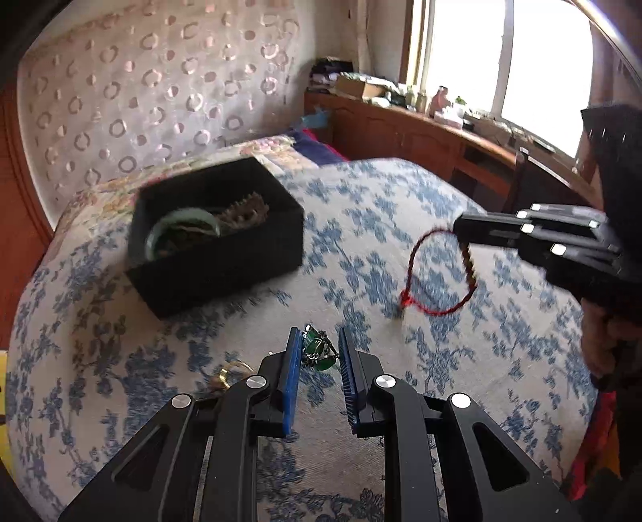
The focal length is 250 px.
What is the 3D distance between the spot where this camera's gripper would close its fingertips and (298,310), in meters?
0.05

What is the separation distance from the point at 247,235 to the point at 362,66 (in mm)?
2175

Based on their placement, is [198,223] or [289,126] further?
[289,126]

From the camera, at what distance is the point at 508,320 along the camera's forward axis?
0.18 metres

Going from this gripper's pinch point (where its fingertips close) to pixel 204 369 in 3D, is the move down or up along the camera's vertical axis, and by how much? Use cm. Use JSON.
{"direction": "down", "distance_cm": 2.7}

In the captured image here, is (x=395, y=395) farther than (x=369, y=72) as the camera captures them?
No

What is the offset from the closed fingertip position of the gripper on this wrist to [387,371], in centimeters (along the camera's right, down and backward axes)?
(4.4, 2.9, -1.7)

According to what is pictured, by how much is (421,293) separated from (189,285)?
0.18m

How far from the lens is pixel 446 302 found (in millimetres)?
189

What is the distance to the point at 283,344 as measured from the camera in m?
0.16

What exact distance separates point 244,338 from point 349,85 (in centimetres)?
189.9

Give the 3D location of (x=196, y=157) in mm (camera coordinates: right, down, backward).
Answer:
(-665, -625, -1101)

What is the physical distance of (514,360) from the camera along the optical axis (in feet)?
0.49

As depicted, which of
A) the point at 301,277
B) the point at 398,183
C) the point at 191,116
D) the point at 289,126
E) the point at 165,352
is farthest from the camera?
the point at 289,126

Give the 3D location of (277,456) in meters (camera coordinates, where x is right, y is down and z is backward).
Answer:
(-0.024, 0.101, -0.108)

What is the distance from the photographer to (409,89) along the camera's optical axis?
1.33 metres

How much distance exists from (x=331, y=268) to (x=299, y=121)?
1791mm

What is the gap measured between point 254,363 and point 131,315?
0.12 m

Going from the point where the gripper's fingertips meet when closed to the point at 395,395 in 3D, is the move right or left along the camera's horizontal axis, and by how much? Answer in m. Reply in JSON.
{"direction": "right", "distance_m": 0.024}

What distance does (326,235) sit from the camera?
0.24 m

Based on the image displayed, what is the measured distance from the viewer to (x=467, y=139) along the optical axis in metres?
0.94

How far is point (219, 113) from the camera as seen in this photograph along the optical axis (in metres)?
1.55

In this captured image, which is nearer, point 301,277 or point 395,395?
point 395,395

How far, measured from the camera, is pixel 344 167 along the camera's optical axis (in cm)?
35.2

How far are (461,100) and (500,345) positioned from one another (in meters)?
1.63

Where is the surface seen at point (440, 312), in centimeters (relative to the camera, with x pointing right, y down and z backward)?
(9.6, 3.2, -18.0)

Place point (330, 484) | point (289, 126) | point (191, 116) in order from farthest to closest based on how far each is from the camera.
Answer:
point (289, 126), point (191, 116), point (330, 484)
